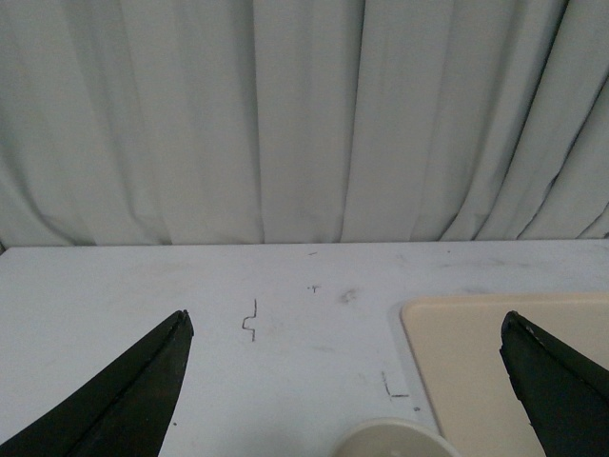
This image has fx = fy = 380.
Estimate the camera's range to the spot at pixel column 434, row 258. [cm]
57.8cm

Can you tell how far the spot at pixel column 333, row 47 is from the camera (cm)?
41.1cm

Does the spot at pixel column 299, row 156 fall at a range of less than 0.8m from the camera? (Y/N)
Y

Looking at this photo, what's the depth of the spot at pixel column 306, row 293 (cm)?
50.4cm

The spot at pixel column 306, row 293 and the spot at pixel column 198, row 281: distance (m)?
0.152m

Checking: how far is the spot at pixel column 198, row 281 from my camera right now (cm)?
52.5cm

